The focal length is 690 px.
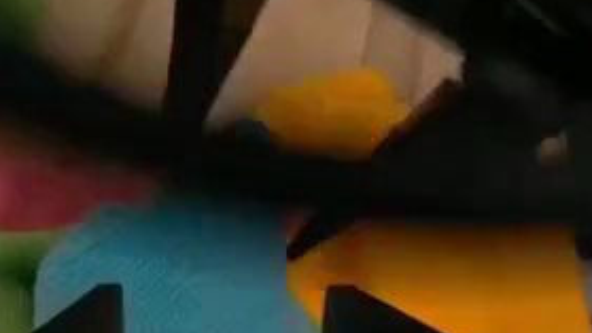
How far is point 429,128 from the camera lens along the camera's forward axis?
178 mm

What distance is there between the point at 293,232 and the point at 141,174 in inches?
3.87

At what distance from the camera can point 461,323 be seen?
387 mm

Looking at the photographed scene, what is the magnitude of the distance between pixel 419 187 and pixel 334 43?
21.7 cm

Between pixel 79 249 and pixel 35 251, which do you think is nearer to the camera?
pixel 79 249

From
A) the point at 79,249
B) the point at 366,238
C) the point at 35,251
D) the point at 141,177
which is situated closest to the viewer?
the point at 79,249

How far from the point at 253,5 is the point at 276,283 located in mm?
84

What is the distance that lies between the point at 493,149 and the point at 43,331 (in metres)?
0.123

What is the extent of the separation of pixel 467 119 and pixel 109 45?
6.94 inches

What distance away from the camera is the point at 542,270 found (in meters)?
0.440

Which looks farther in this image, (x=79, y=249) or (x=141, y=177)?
(x=141, y=177)

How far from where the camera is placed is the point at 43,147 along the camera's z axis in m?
0.256

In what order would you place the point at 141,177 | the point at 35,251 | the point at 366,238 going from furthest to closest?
1. the point at 366,238
2. the point at 141,177
3. the point at 35,251

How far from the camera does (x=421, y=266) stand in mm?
376

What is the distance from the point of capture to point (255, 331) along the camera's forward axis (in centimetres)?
16.9

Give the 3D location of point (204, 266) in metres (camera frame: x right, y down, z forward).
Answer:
(-0.023, 0.025, 0.169)

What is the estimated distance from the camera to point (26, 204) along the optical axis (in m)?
0.227

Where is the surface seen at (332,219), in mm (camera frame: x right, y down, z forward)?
(10, 16, 206)

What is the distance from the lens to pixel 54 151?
0.848ft

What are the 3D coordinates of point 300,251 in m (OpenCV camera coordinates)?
(0.001, 0.026, 0.211)

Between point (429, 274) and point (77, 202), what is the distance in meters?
0.205

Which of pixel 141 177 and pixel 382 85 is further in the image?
pixel 382 85

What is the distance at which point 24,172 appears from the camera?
0.235 m
